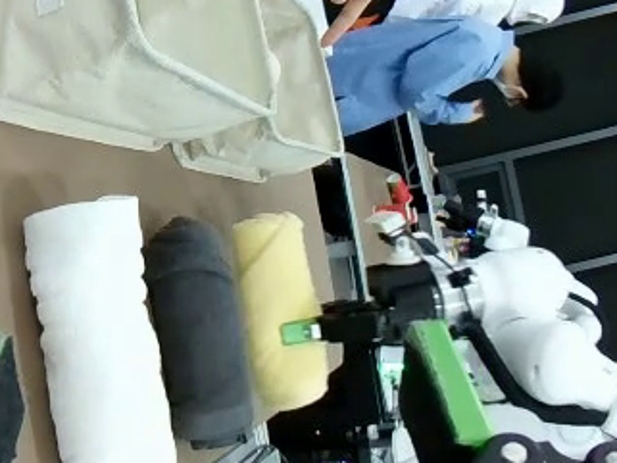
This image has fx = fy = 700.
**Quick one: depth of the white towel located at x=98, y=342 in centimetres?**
44.0

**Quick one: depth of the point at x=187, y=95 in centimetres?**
50.4

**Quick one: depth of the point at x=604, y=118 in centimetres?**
428.7

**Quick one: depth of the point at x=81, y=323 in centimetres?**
43.7

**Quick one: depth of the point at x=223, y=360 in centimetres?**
60.3

